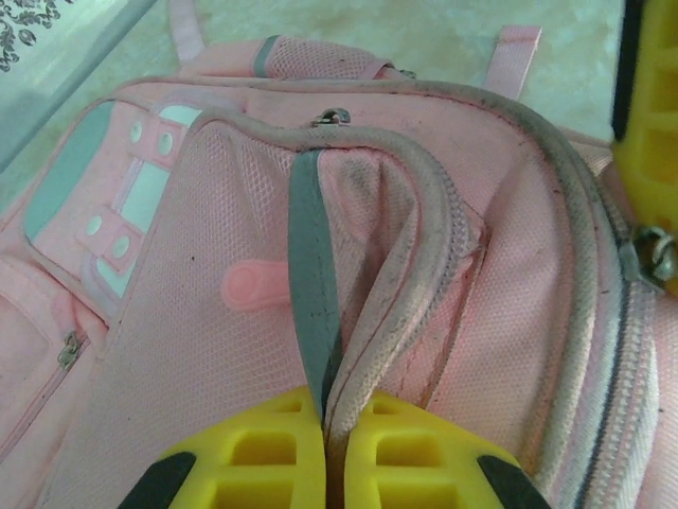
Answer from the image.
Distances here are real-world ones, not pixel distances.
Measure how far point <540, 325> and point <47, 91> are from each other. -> 0.531m
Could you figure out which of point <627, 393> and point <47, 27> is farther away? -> point <47, 27>
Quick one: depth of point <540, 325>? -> 0.093m
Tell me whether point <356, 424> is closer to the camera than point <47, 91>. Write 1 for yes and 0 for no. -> 1
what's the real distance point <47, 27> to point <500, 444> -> 0.537m
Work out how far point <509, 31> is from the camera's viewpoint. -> 0.294m
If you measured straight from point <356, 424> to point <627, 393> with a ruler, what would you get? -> 0.055m
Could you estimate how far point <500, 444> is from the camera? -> 0.086m
